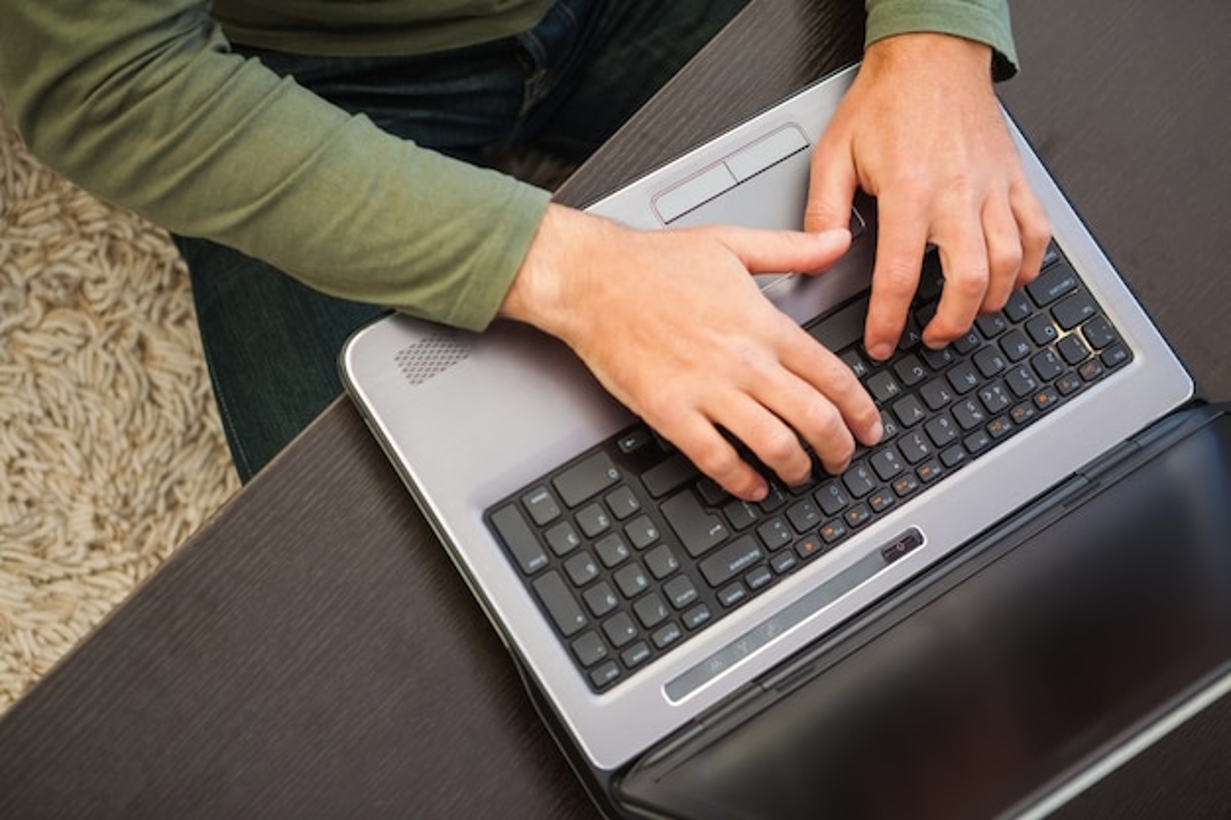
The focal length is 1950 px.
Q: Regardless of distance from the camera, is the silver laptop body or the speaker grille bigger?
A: silver laptop body
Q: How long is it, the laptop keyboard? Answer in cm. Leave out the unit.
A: 34.3
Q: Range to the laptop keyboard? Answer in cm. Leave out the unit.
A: 104.7
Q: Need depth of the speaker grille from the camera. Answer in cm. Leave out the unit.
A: 105.5
